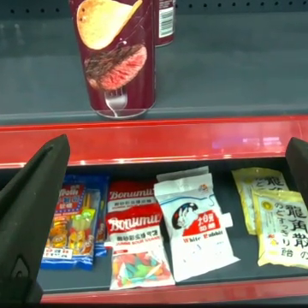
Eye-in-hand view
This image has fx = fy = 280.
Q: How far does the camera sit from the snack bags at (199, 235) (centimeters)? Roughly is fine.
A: Somewhere near 60cm.
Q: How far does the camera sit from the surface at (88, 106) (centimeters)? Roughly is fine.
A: Somewhere near 28cm.
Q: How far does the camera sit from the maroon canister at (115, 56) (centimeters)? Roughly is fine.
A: Somewhere near 22cm.
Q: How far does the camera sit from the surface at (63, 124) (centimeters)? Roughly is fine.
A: Somewhere near 26cm.
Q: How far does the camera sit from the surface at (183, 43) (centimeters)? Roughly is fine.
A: Somewhere near 40cm.
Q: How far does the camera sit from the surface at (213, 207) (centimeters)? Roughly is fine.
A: Somewhere near 63cm.
